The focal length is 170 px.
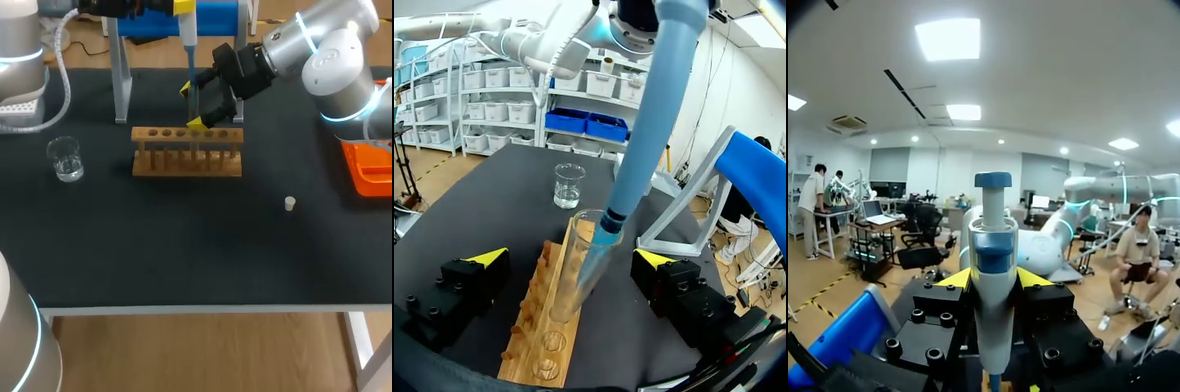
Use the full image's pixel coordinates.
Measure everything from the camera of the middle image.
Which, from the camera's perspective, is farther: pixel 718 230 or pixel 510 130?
pixel 510 130

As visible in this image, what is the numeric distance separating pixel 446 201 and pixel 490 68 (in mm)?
2461

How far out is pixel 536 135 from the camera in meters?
1.746

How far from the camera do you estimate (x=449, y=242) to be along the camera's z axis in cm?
23.2

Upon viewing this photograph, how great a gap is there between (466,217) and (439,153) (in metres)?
2.731

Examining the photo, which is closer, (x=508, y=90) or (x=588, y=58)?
(x=588, y=58)

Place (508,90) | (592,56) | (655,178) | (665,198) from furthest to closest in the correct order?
(508,90)
(592,56)
(665,198)
(655,178)

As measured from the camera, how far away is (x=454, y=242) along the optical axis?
23.5cm

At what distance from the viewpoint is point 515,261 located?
0.822ft

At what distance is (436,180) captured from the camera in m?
1.420

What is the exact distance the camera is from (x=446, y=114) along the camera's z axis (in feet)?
6.426

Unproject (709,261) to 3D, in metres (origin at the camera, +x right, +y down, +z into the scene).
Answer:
(0.286, 0.155, 0.313)

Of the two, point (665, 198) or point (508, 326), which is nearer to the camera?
point (508, 326)

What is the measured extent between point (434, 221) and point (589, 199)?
37.2 cm

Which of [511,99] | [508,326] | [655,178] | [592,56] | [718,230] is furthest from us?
[511,99]

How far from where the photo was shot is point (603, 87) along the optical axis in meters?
1.366

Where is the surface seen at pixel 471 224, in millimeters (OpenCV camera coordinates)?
(-233, 60, 279)

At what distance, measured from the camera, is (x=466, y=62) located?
46.67 inches

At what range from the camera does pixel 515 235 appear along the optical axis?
291 mm

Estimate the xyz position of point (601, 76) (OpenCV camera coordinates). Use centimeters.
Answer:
(13.4, -106.7, 127.8)

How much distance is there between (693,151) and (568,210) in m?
2.500

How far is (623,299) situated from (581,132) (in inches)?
63.54

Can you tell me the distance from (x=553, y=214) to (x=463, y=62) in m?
2.353
